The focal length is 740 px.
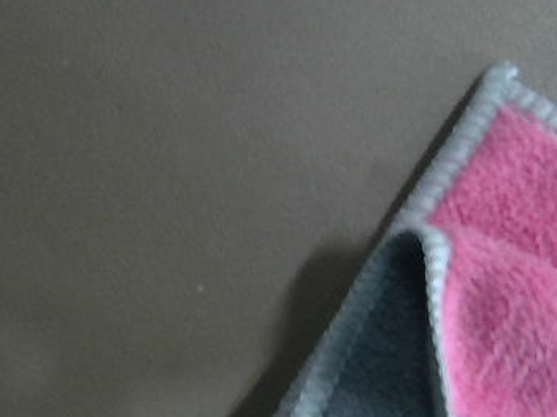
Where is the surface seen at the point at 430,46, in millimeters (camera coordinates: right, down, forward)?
(33, -35, 164)

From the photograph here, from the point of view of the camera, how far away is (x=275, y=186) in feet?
0.526

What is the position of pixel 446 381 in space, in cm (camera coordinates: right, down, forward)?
(3.7, 3.8, 16.1)

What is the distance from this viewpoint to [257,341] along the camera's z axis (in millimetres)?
161

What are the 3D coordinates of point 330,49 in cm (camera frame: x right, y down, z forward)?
(1.1, -3.4, 16.1)

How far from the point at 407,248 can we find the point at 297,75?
0.044m

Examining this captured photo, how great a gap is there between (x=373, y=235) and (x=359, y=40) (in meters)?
0.042

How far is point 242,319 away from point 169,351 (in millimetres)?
17

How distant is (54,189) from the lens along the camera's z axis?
0.154 meters

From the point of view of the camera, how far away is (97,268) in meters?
0.155

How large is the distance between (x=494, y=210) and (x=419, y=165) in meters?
0.020

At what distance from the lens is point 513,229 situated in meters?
0.167

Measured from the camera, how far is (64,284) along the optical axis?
155 millimetres

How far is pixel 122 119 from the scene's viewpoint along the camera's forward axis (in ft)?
0.509

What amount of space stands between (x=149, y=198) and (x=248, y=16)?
0.143 ft

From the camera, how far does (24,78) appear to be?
15.2cm

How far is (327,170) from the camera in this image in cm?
16.2

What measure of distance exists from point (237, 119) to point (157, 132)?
0.017 metres
